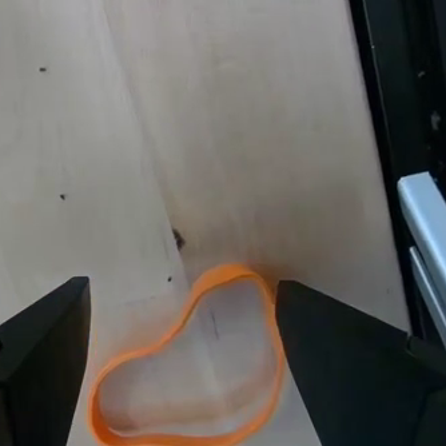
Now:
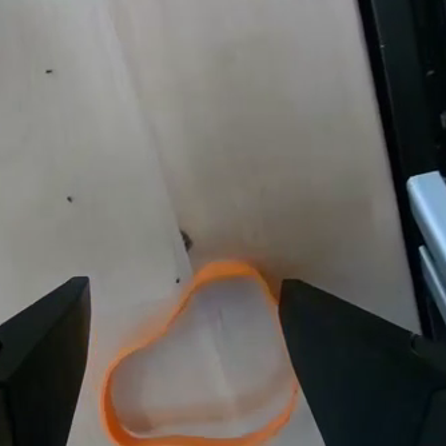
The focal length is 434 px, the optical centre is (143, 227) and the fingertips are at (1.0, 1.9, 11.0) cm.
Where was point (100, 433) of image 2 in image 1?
[86, 433]
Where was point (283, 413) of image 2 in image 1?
[264, 412]
